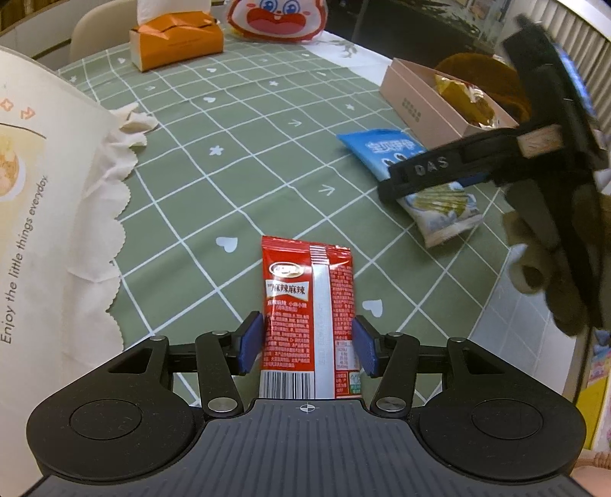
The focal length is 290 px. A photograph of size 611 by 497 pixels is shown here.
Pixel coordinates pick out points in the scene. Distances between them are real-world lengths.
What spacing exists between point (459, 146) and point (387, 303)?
115mm

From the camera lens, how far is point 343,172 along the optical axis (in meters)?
0.263

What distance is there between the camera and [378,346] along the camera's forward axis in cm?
10.2

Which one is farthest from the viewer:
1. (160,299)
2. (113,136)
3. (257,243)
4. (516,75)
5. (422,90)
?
(516,75)

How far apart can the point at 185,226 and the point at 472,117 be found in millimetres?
405

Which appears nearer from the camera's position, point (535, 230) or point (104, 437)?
point (104, 437)

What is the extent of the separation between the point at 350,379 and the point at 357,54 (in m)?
0.623

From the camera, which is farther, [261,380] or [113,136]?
[113,136]

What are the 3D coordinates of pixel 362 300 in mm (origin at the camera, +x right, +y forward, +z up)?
(39, 191, -33)

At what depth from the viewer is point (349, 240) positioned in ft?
0.713

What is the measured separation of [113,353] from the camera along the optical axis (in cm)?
13.5

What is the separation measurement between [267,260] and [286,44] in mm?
522

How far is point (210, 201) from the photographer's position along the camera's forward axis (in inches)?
8.45

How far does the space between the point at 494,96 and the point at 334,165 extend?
707 millimetres

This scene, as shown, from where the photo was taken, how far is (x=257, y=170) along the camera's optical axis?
243 millimetres

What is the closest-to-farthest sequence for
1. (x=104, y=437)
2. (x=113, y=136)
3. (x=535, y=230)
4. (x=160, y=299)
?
(x=104, y=437) < (x=535, y=230) < (x=160, y=299) < (x=113, y=136)

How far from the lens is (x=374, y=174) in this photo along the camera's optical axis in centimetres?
26.9

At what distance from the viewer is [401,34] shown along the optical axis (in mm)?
1621

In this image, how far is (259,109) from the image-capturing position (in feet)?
0.995

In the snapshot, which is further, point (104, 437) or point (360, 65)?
point (360, 65)

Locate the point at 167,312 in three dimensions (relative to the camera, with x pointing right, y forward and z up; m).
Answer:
(-0.086, 0.160, -0.037)

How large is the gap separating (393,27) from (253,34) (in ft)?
6.272

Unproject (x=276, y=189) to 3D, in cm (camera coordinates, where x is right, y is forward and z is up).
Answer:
(-2.5, 23.4, 5.2)
